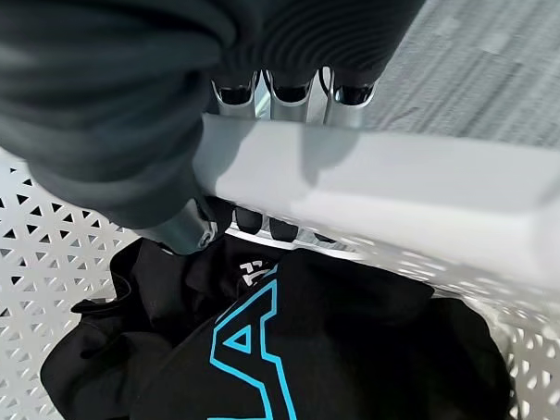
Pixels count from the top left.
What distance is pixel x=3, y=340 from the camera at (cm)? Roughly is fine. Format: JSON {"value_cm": 19}
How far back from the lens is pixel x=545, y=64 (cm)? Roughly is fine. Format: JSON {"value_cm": 58}
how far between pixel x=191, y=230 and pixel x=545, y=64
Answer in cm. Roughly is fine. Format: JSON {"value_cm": 77}
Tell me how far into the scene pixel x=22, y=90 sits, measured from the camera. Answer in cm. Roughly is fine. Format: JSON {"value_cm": 4}
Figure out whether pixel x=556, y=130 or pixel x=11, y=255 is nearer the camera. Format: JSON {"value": "pixel x=11, y=255"}
